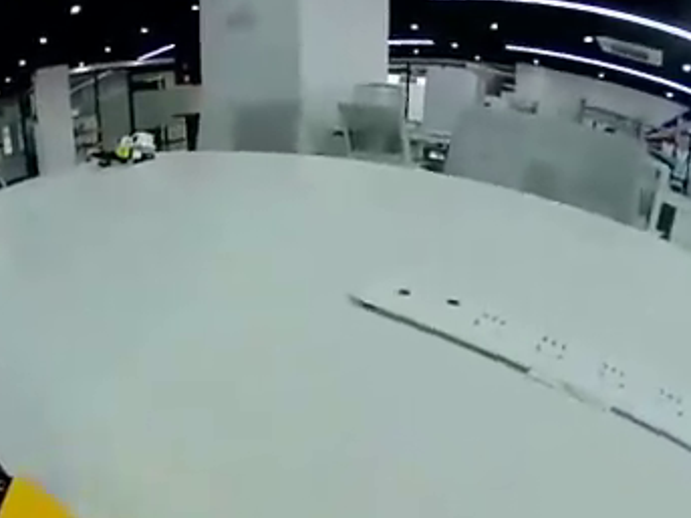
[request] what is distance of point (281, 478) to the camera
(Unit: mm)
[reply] It's roughly 144mm from the lens.
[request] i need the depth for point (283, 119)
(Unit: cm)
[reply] 267.5cm.
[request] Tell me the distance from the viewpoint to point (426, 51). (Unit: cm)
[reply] It's about 598.8cm away.
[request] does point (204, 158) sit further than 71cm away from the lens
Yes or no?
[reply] yes
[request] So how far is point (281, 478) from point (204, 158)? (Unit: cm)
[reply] Close to 111.4cm.
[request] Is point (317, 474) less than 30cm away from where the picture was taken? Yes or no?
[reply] yes
